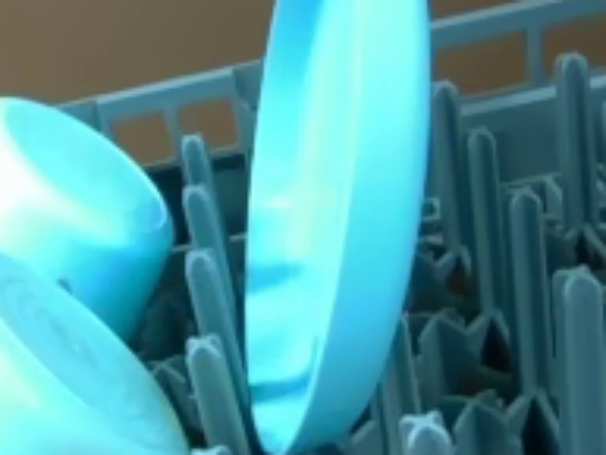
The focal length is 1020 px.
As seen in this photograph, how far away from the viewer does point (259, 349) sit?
39.9 centimetres

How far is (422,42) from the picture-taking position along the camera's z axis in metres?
0.26

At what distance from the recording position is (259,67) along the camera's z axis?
487 millimetres

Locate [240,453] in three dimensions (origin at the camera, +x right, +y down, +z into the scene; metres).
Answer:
(-0.020, 0.070, 0.317)

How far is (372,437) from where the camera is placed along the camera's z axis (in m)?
0.37

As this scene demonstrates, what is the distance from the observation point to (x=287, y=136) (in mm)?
413

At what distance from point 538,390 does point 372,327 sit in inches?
5.51

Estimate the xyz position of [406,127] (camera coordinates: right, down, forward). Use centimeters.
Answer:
(2.4, -2.4, 25.6)

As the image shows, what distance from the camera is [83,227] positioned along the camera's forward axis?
37.5 centimetres

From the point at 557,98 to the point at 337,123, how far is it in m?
0.16

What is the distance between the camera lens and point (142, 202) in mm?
413

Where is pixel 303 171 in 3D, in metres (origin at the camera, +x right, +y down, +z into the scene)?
(-0.002, -0.022, 0.409)

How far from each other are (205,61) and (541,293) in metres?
0.27

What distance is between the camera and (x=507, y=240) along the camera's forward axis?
0.45m

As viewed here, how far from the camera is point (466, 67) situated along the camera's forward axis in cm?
50.7

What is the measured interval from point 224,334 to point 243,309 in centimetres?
5.5
